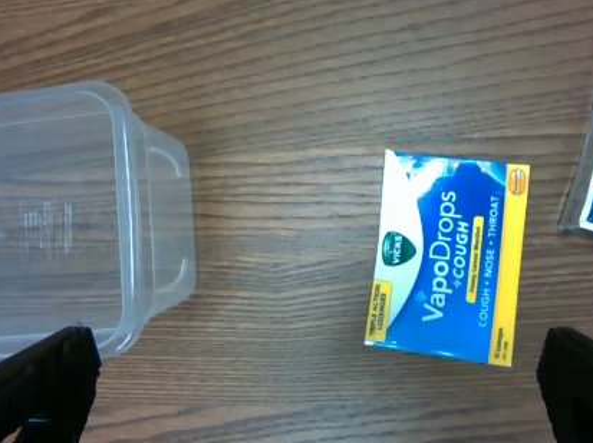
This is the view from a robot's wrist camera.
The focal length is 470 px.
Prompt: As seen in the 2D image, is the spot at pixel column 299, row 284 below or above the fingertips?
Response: above

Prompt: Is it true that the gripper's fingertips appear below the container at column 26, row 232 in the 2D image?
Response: yes

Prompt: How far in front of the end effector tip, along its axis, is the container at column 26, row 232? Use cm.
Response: 21.6 cm

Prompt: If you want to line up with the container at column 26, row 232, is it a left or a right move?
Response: left

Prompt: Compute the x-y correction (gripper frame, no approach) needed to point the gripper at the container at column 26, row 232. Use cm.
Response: left: 20.8 cm, down: 10.1 cm

